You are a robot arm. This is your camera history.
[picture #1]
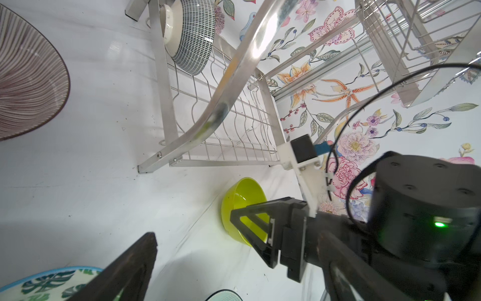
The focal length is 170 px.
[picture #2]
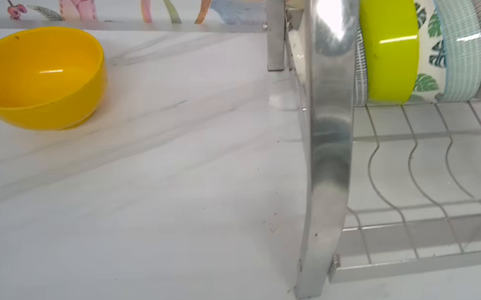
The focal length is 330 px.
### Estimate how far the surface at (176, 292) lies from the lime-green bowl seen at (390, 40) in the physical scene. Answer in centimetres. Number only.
26.1

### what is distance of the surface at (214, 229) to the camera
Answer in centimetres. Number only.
30.1

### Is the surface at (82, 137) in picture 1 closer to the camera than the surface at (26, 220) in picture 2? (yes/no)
yes

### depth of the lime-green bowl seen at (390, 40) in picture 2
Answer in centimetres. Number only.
26.2

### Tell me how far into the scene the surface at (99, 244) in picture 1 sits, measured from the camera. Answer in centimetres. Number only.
17.5

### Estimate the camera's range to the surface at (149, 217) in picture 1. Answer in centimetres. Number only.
22.0

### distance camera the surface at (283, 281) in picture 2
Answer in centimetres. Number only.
26.6

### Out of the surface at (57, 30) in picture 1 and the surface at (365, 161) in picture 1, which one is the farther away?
surface at (365, 161) in picture 1

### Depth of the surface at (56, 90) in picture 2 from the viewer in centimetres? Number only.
39.7

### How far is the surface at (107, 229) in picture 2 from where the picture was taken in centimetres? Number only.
31.2

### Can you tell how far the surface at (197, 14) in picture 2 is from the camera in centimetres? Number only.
51.2

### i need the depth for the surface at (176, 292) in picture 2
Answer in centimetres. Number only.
27.3

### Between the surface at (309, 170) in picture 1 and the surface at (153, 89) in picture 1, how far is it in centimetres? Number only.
27.3

